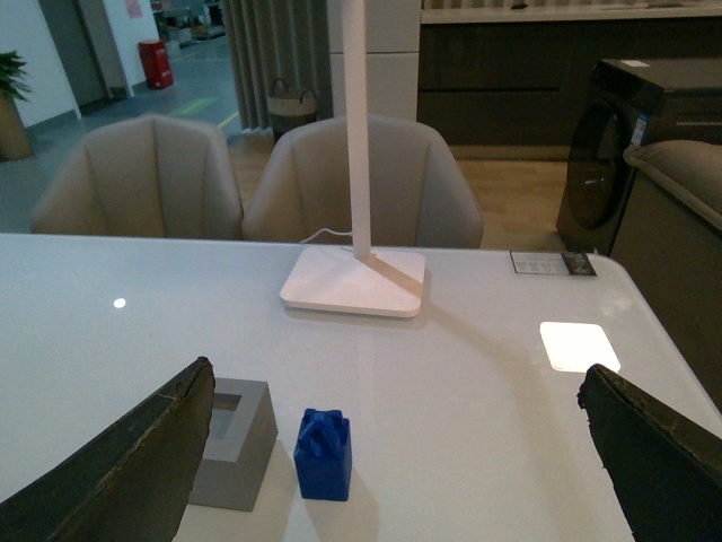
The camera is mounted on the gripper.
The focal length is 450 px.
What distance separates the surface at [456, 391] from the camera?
About 0.539 m

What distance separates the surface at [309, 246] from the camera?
About 0.803 m

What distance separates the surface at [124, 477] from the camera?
About 0.067 m

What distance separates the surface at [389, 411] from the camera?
About 0.512 m

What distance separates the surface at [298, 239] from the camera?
About 0.977 m

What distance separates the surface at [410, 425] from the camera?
About 0.495 m

